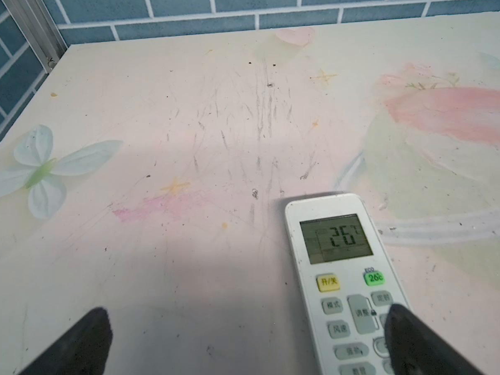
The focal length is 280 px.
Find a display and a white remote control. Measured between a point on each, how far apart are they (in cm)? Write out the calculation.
Display: at (334, 237), depth: about 17.6 cm
White remote control: at (350, 284), depth: about 15.7 cm
Offset in the image plane: about 2.0 cm
Depth offset = 17.6 - 15.7 = 1.9 cm
Total distance = sqrt(offset in the image plane^2 + depth offset^2) = sqrt(2.0^2 + 1.9^2) = 2.8 cm
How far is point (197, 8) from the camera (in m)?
0.405
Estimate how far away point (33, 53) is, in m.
0.403
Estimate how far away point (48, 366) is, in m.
0.069
